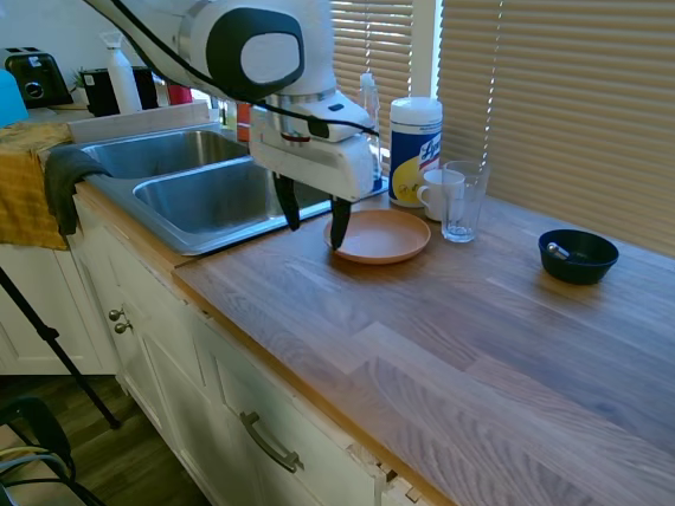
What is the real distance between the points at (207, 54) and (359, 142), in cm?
18.9
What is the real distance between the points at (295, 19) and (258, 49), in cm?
5.7
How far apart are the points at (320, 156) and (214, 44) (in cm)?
18.5
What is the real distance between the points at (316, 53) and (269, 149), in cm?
16.3
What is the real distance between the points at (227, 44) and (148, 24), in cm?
11.5
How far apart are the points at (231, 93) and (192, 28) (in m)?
0.065
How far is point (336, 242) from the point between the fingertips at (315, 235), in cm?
5.0
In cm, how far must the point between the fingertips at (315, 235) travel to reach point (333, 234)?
5.6
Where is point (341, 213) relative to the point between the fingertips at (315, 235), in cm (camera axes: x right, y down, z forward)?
4.4, -2.5, -6.6
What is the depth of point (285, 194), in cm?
67.0
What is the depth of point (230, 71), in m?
0.437
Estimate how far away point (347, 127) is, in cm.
53.0
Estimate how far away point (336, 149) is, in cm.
54.1
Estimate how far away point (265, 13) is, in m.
0.441
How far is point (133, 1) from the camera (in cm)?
45.6
